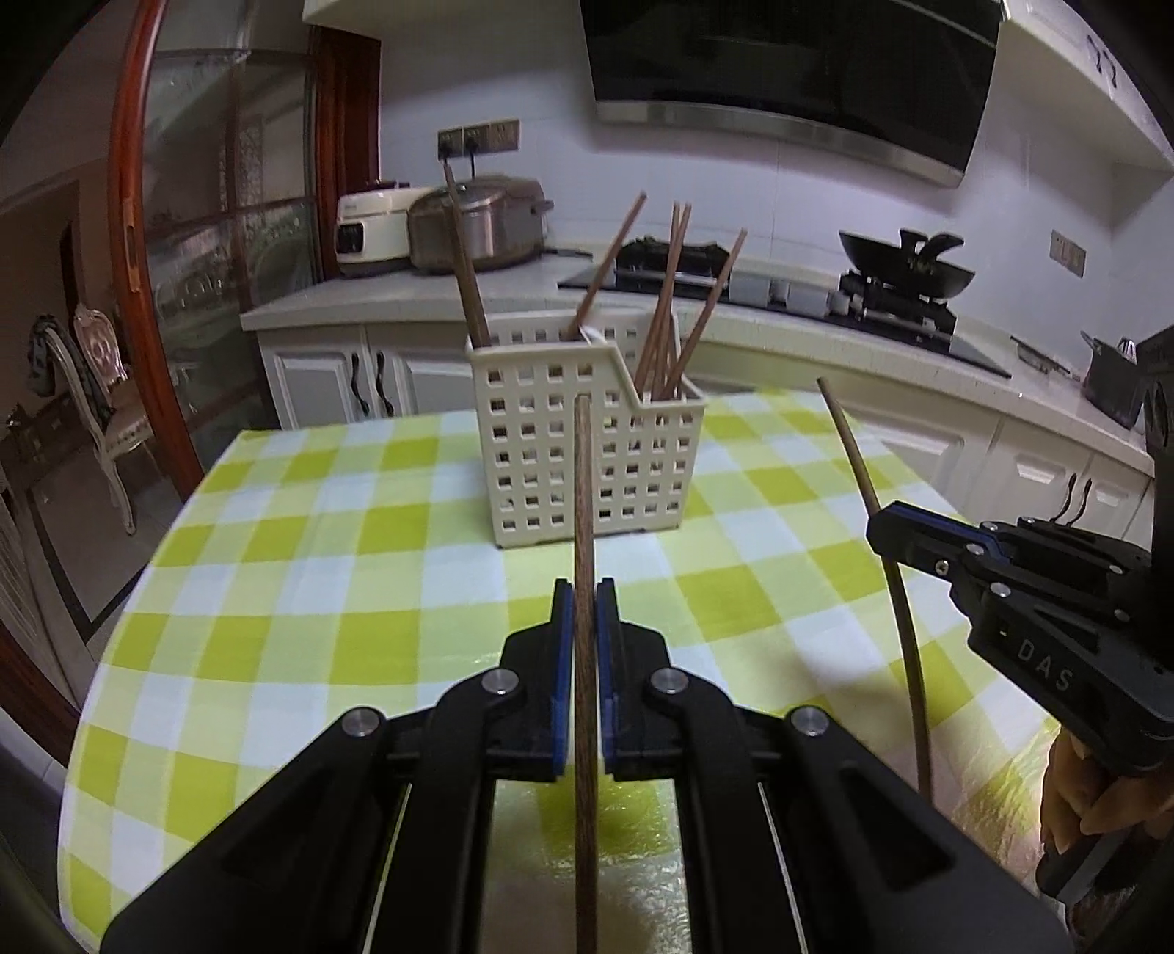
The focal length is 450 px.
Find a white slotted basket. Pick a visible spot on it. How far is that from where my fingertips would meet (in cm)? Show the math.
Where the fingertips would meet: at (584, 601), depth: about 13.1 cm
White slotted basket: at (527, 379), depth: about 25.1 cm
Forward = object depth - fingertip depth = 25.1 - 13.1 = 12.0 cm
Right of the fingertips: about -3.2 cm
Down from the fingertips: about -9.4 cm
Straight-line distance = sqrt(forward^2 + right^2 + down^2) = sqrt(12.0^2 + (-3.2)^2 + (-9.4)^2) = 15.6 cm
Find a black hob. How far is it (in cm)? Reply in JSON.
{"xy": [866, 306], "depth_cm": 66.4}
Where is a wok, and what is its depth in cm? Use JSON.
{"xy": [910, 266], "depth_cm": 56.8}
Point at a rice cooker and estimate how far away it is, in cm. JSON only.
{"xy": [373, 220], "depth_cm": 86.0}
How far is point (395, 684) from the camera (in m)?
0.224
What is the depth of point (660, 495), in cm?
31.9
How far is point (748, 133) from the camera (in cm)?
80.7
